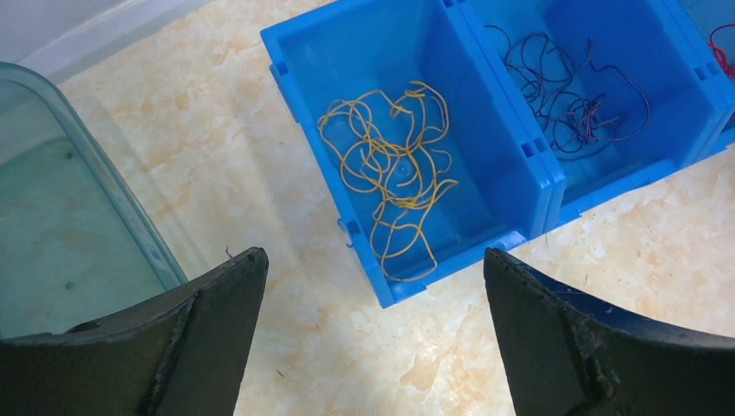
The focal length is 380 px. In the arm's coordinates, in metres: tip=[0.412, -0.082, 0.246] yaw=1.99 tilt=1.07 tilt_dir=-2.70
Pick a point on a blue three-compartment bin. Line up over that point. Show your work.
Blue three-compartment bin: pixel (358, 47)
Going straight down, the gripper lands at: (380, 268)
Gap right in the picture ~ -0.021 m
Gap up in the picture ~ 0.200 m
Picture right, in the arm's axes = (cos(yaw), sin(yaw)) = (cos(1.99), sin(1.99)) = (-0.407, 0.913)
Picture up, in the arm's axes = (-sin(yaw), cos(yaw)) = (-0.913, -0.407)
Move = gap right * picture right + gap up * picture up = -0.021 * (-0.407, 0.913) + 0.200 * (-0.913, -0.407) = (-0.174, -0.101) m
Goal = tip + move = (0.412, -0.082) + (-0.174, -0.101) = (0.238, -0.183) m
Distance to move = sqrt((-0.174)**2 + (-0.101)**2) = 0.201 m
Lined up to begin with (within 0.02 m)? 0.201 >= 0.02, so no
